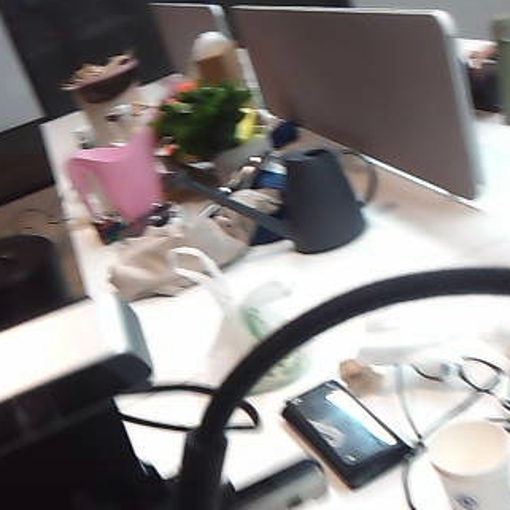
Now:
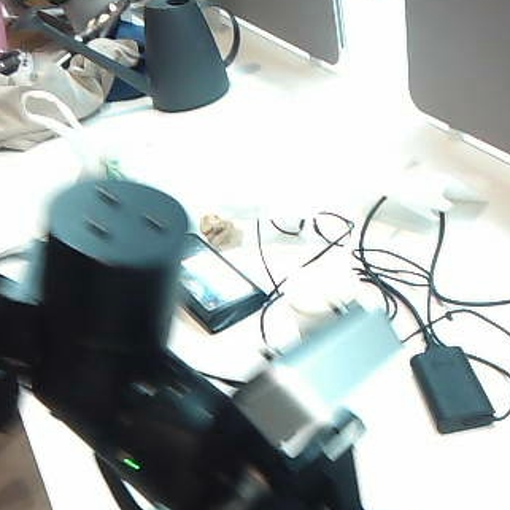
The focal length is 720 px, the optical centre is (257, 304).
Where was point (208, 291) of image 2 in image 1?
[348, 442]
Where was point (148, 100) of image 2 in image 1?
[288, 243]
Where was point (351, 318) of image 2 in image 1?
moved
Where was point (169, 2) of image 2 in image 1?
[307, 154]
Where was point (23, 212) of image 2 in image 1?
[171, 353]
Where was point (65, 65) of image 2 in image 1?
[212, 215]
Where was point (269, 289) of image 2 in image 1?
[413, 442]
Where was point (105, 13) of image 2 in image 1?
[249, 165]
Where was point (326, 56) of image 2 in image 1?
[464, 192]
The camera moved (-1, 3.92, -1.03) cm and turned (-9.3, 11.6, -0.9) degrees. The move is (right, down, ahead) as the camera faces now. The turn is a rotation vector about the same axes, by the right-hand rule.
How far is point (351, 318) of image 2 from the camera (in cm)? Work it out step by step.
Match in image 1: it moved, so can't triangulate
Estimated depth ≈ 24.5 cm
